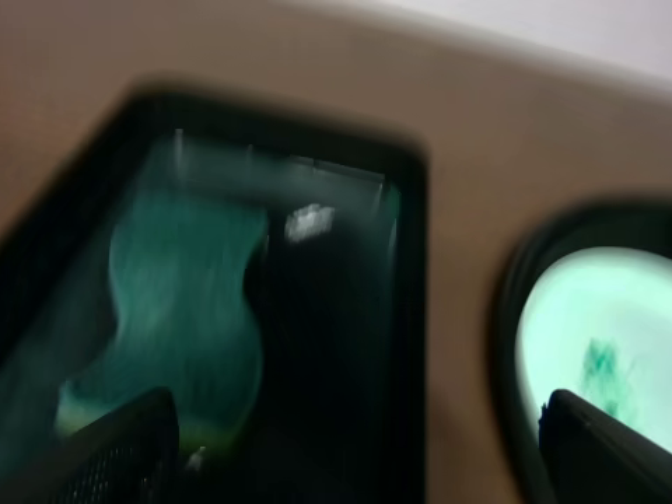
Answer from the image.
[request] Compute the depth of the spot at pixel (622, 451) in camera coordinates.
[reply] 7cm
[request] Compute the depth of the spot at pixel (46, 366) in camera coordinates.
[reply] 21cm
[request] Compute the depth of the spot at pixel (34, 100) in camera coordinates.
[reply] 34cm
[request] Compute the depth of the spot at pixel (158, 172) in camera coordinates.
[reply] 30cm
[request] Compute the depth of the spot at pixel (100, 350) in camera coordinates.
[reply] 22cm
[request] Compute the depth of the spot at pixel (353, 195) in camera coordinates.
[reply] 33cm
